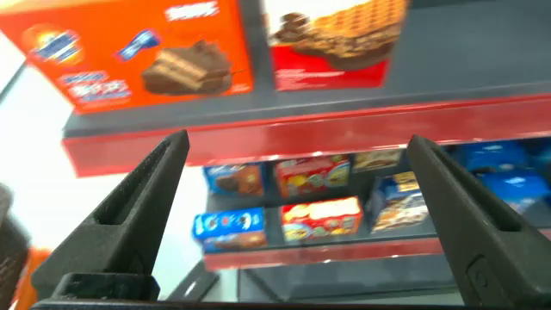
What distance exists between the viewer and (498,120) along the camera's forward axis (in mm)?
245

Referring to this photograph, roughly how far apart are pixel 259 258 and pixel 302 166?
20.2cm

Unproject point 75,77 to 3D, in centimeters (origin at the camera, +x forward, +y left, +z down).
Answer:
(23.4, 16.7, -6.8)

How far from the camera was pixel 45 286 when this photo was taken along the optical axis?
0.209 ft

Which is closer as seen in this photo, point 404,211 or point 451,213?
point 451,213

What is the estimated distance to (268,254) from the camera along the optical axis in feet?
1.823

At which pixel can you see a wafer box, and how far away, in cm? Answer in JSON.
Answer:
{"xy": [336, 43], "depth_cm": 21.3}

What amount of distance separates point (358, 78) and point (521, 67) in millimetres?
152

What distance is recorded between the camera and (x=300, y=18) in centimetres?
19.8

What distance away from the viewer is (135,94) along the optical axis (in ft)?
0.819

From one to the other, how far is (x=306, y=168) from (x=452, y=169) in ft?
1.482

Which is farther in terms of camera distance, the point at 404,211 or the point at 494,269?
the point at 404,211

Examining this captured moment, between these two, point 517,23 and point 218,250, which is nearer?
point 517,23

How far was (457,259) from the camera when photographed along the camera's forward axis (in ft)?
0.301

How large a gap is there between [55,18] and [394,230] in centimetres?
57.6

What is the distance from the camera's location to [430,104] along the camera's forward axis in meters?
0.238

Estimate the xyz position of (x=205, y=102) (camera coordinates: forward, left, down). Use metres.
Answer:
(0.256, 0.064, -0.050)

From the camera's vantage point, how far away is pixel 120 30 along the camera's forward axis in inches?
7.97

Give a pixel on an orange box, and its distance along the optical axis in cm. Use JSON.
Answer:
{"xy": [142, 52], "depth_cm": 21.6}
